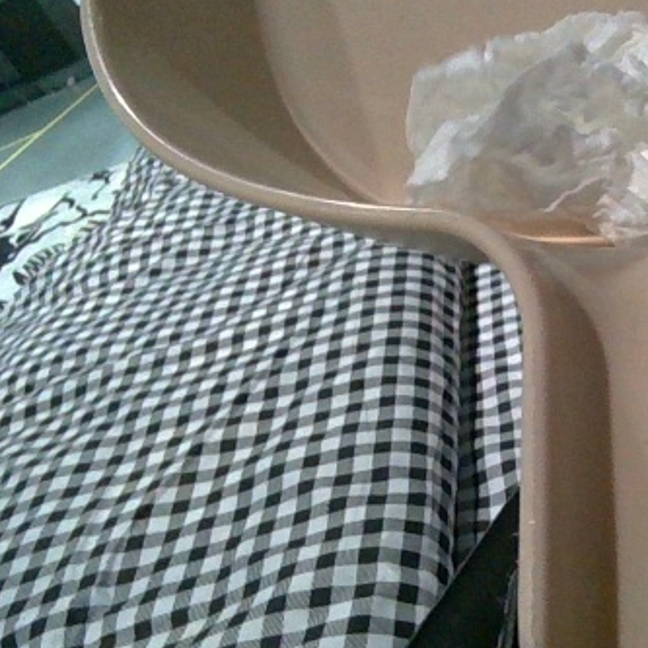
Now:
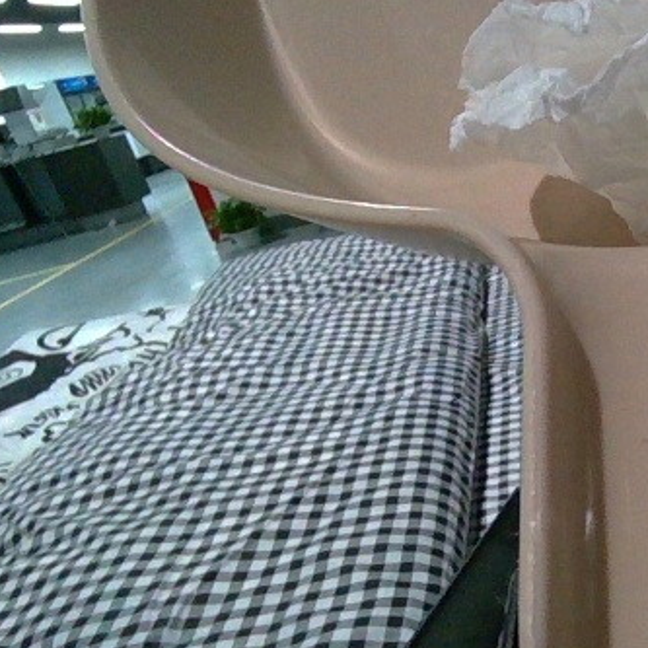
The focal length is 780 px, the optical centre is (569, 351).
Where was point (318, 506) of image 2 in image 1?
[268, 404]
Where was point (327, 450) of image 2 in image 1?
[277, 326]
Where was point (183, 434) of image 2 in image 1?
[112, 326]
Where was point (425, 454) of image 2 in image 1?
[393, 319]
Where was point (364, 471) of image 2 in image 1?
[321, 351]
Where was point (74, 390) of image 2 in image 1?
[19, 278]
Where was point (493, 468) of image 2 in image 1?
[486, 320]
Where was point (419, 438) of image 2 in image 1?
[385, 299]
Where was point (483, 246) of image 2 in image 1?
moved
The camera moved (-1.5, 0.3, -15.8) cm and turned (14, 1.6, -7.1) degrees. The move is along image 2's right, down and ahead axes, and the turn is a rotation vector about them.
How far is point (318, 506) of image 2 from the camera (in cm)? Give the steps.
Same point in image 1: (268, 404)
Lens distortion: small
With the camera's turn undone = (268, 404) rotated by (-14, -1.6, 7.1) degrees = (213, 562)
Shift in x = 213 - 318 = -105 px
Pixels from centre = 213 - 569 = -356 px
Depth = (focal length · move right - pixels from centre · move ahead) / shift = (780 · (-1.5) - (-356) · (-15.8)) / (-105) = (-1170 - 5624.8) / (-105) = -6794.8 / (-105) = 64.7 cm
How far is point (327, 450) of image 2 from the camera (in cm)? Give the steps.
Same point in image 1: (277, 326)
Lens distortion: small
With the camera's turn undone = (277, 326) rotated by (-14, -1.6, 7.1) degrees = (240, 481)
Shift in x = 240 - 327 = -87 px
Pixels from centre = 240 - 569 = -329 px
Depth = (focal length · move right - pixels from centre · move ahead) / shift = (780 · (-1.5) - (-329) · (-15.8)) / (-87) = (-1170 - 5198.2) / (-87) = -6368.2 / (-87) = 73.2 cm
